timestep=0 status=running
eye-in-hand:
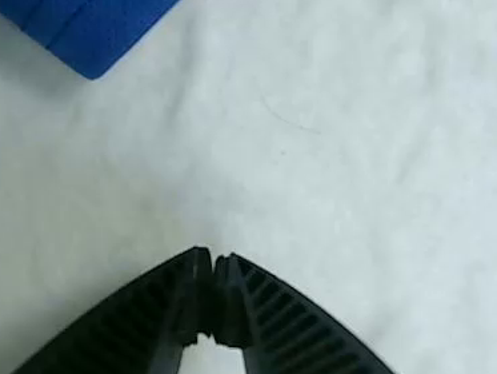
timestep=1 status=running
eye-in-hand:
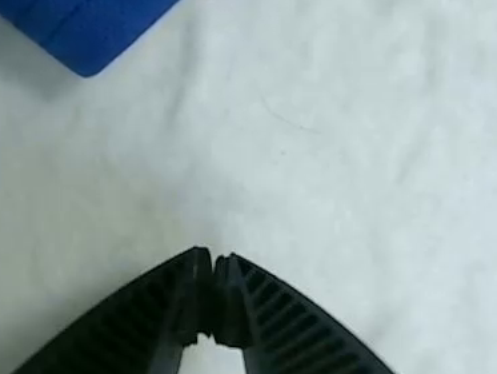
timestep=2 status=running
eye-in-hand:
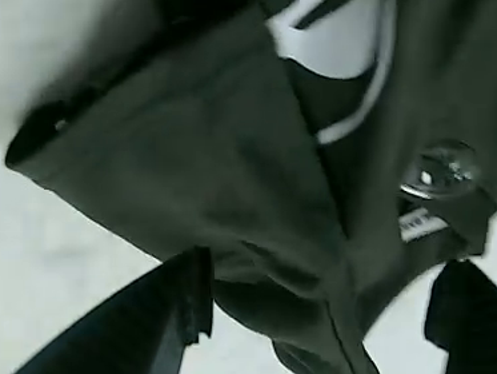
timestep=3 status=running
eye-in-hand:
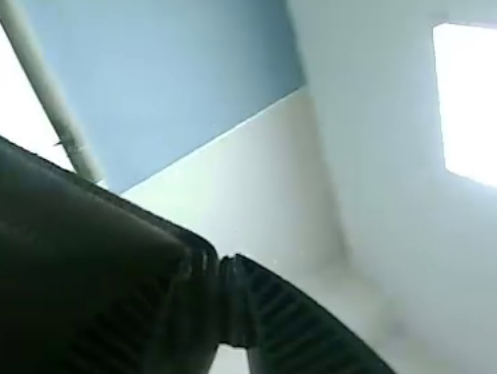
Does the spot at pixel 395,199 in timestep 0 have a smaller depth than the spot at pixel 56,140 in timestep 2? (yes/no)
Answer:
Yes.
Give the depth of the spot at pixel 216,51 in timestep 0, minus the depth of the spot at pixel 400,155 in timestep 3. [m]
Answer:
-2.759 m.
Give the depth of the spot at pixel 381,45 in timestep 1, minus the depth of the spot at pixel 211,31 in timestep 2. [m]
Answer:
-0.055 m.
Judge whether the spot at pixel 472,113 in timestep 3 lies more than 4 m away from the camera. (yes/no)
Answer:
No.
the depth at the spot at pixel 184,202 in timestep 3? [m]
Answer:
~3.388 m.
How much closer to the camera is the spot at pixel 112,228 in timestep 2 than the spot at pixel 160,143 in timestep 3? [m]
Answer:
2.954 m.
